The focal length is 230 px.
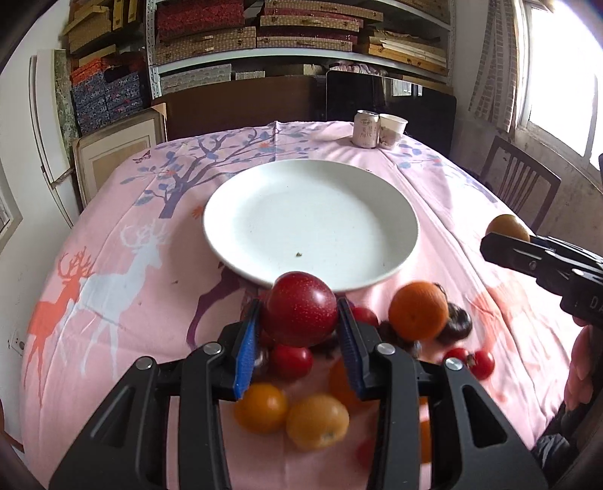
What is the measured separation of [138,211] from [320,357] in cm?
35.3

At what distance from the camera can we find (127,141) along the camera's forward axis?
898 millimetres

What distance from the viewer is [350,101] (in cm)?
104.9

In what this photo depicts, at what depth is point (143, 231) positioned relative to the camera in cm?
28.1

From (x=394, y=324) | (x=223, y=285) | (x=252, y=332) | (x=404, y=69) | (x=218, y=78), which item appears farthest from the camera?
(x=404, y=69)

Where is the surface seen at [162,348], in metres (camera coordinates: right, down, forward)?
(-0.122, 0.090, 0.169)

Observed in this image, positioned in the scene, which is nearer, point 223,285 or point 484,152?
point 223,285

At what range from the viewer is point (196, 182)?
38.4cm

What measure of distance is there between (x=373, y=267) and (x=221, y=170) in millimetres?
330

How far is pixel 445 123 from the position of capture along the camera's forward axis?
46.22 inches

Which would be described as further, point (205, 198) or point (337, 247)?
point (205, 198)

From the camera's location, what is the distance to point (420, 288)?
0.149 metres

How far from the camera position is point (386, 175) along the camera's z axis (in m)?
0.412

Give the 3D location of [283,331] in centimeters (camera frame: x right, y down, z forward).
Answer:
(-0.7, 3.7, 9.7)

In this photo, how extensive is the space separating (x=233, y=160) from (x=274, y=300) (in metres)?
0.428

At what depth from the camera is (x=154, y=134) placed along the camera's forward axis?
93.7cm

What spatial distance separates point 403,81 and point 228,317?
1.487m

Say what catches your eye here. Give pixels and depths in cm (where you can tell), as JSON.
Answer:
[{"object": "white plate", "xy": [264, 195], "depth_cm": 32.6}, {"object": "chair", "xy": [520, 181]}, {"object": "dark red round fruit", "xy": [299, 308], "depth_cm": 9.6}]
